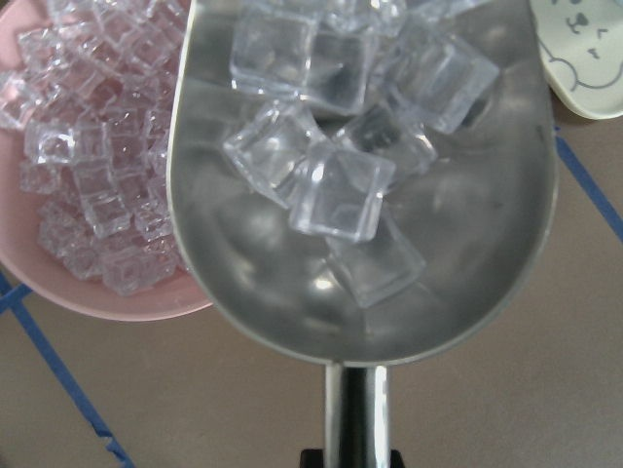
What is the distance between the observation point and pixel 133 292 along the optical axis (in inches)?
10.48

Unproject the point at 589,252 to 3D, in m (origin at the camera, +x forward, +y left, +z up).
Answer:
(0.333, -0.205, -0.014)

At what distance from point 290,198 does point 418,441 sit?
0.268 m

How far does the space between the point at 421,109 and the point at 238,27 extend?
2.40 inches

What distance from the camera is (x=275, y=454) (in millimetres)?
335

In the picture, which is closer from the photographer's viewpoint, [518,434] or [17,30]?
[17,30]

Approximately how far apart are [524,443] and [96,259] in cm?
32.5

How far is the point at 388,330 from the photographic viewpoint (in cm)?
13.2

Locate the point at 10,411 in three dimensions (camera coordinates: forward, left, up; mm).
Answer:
(338, 228, -135)

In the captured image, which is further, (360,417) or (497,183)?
(497,183)

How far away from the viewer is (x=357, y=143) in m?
0.142

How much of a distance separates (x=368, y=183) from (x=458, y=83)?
0.130 feet

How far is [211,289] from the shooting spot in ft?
0.436

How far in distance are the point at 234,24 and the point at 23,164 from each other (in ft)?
0.673

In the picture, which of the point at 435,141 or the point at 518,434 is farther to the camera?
the point at 518,434

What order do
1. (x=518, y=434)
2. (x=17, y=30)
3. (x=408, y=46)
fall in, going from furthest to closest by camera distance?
1. (x=518, y=434)
2. (x=17, y=30)
3. (x=408, y=46)

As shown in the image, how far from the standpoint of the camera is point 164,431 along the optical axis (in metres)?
0.336

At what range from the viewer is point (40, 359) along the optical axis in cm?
33.8

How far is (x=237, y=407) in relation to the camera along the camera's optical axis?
33.5 centimetres

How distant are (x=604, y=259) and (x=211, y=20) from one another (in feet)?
1.072

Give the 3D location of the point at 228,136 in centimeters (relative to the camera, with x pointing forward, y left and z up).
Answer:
(14.1, 2.6, 3.0)

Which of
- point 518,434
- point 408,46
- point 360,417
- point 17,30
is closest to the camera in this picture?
point 360,417

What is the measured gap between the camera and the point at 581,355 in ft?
1.090
